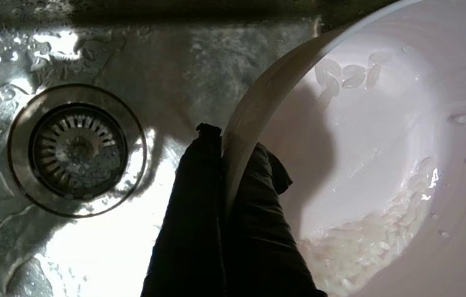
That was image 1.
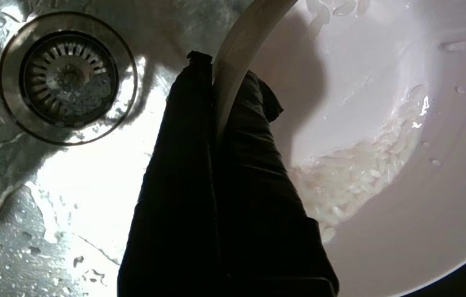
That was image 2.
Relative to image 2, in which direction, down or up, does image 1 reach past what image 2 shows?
Up
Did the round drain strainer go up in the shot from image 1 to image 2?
Yes
